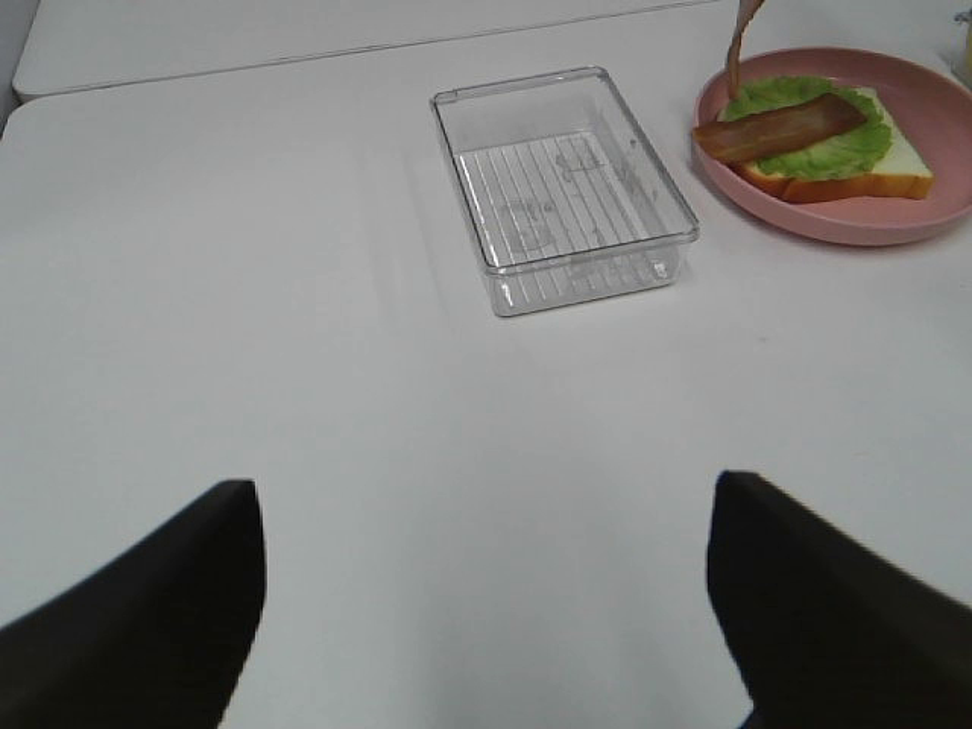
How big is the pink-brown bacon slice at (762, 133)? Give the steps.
True size ≈ 11.7 cm
Edge pixels: (704, 148), (857, 109)
Apparent size = √((857 − 704)² + (148 − 109)²) = 158 px
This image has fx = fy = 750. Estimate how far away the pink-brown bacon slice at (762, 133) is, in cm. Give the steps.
Depth = focal length × true size ÷ apparent size = 750 × 11.7 ÷ 158 = 55.5 cm
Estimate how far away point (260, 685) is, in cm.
33.5
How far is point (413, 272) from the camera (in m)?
0.499
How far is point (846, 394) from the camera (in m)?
0.427
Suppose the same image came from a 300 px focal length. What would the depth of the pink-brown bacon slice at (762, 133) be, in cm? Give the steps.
Depth = focal length × true size ÷ apparent size = 300 × 11.7 ÷ 158 = 22.2 cm
